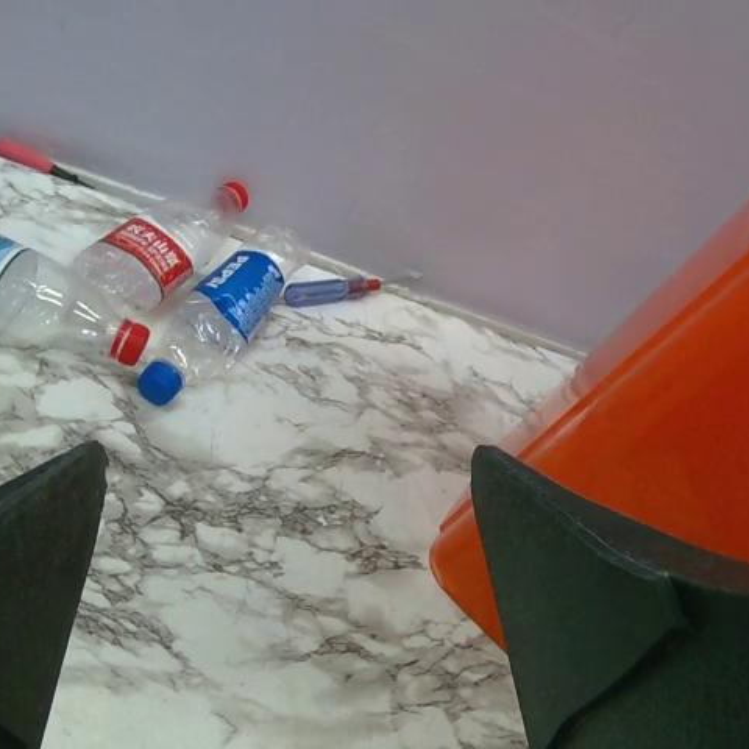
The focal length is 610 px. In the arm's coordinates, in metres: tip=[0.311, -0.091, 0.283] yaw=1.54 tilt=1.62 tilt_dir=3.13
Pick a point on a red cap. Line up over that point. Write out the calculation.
Red cap: at (131, 336)
Going straight down, the gripper lands at: (100, 726)
Error right in the picture: about -0.041 m (measured parallel to the ground, though from here the point appears right of the landing spot)
Error up in the picture: about 0.240 m
Picture right, in the arm's axes = (cos(yaw), sin(yaw)) = (cos(1.54), sin(1.54)) = (0.031, 1.000)
Picture up, in the arm's axes = (-sin(yaw), cos(yaw)) = (-1.000, 0.031)
Move = error right * picture right + error up * picture up = -0.041 * (0.031, 1.000) + 0.240 * (-1.000, 0.031) = (-0.241, -0.034) m
Goal = tip + move = (0.311, -0.091) + (-0.241, -0.034) = (0.070, -0.125) m
Distance to move = sqrt((-0.241)^2 + (-0.034)^2) = 0.243 m
Lined up already (within 0.02 m)? 0.243 >= 0.02, so no
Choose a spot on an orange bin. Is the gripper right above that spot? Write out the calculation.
Orange bin: at (693, 394)
Going straight down, the gripper lands at: (100, 726)
Error right in the picture: about 0.222 m
Error up in the picture: about 0.115 m
Picture right, in the arm's axes = (cos(yaw), sin(yaw)) = (cos(1.54), sin(1.54)) = (0.031, 1.000)
Picture up, in the arm's axes = (-sin(yaw), cos(yaw)) = (-1.000, 0.031)
Move = error right * picture right + error up * picture up = 0.222 * (0.031, 1.000) + 0.115 * (-1.000, 0.031) = (-0.108, 0.226) m
Goal = tip + move = (0.311, -0.091) + (-0.108, 0.226) = (0.203, 0.135) m
Distance to move = sqrt((-0.108)^2 + 0.226^2) = 0.250 m
Lined up (within 0.02 m)? 0.250 >= 0.02, so no
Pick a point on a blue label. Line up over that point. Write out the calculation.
Blue label: at (242, 287)
Going straight down, the gripper lands at: (100, 726)
Error right in the picture: about 0.034 m
Error up in the picture: about 0.328 m
Picture right, in the arm's axes = (cos(yaw), sin(yaw)) = (cos(1.54), sin(1.54)) = (0.031, 1.000)
Picture up, in the arm's axes = (-sin(yaw), cos(yaw)) = (-1.000, 0.031)
Move = error right * picture right + error up * picture up = 0.034 * (0.031, 1.000) + 0.328 * (-1.000, 0.031) = (-0.327, 0.044) m
Goal = tip + move = (0.311, -0.091) + (-0.327, 0.044) = (-0.016, -0.047) m
Distance to move = sqrt((-0.327)^2 + 0.044^2) = 0.330 m
Lined up already (within 0.02 m)? 0.330 >= 0.02, so no
